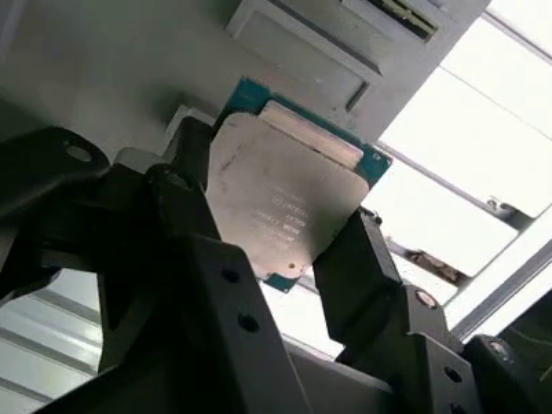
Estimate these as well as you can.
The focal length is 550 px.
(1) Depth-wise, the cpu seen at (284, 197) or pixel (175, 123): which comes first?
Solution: The cpu seen at (284, 197).
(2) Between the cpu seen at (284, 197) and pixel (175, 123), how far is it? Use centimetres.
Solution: About 7.7 centimetres.
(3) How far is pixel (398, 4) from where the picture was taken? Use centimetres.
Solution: About 17.7 centimetres.
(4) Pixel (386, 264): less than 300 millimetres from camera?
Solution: Yes.
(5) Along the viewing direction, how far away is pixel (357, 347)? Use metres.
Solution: About 0.124 metres.
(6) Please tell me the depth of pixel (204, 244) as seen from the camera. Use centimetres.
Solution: About 9.2 centimetres.
